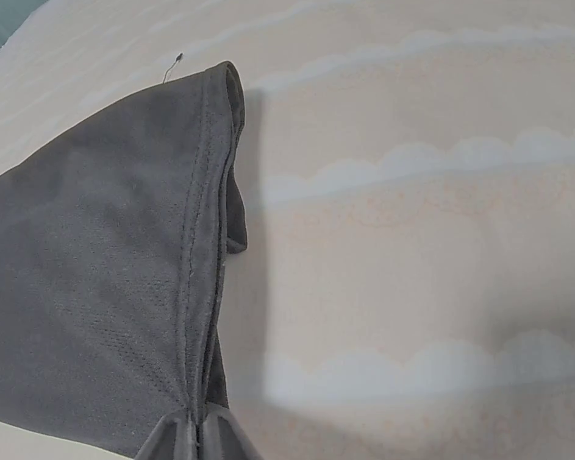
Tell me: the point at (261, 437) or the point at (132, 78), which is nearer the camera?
the point at (261, 437)
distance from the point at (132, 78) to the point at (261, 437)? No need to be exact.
27 cm
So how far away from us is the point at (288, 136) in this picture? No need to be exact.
15 cm
